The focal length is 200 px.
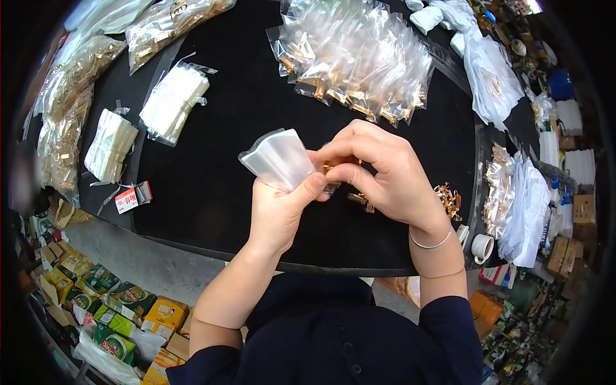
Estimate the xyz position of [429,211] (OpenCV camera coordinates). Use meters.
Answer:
(0.115, 0.013, 0.166)

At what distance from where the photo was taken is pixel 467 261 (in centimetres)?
39.7

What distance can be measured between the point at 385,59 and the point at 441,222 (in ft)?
0.870

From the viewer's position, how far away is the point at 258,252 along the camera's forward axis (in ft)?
0.691

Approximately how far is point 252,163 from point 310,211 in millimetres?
130

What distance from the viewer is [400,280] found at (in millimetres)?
630

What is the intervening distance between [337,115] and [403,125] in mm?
124

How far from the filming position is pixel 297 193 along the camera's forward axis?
20.7 centimetres

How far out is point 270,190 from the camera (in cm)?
21.0

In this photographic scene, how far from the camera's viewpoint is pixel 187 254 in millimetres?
899

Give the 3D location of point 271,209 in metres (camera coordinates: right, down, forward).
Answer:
(-0.041, 0.012, 0.203)

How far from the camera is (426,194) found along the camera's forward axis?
157mm

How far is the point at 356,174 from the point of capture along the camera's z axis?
0.182m

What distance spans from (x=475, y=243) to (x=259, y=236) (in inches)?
21.29

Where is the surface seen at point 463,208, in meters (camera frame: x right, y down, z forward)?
(0.367, 0.025, 0.366)

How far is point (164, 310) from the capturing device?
0.771 meters

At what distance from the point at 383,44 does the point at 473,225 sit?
47.5cm
